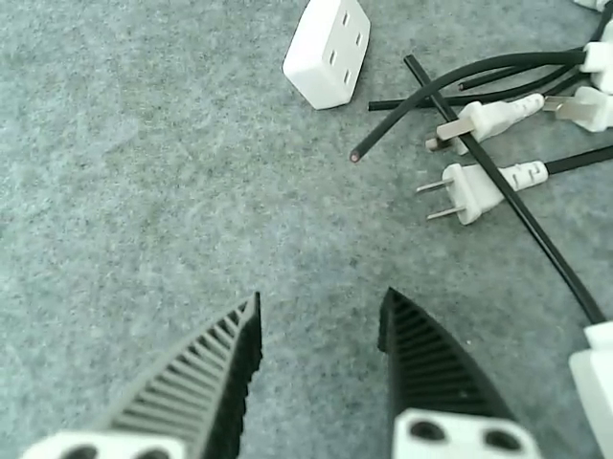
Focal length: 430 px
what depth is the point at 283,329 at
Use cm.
15

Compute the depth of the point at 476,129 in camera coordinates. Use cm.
14

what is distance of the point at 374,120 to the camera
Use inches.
7

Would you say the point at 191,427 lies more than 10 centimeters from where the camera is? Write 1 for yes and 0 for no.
0

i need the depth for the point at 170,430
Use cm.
8

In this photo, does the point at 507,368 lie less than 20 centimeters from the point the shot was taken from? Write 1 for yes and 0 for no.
1

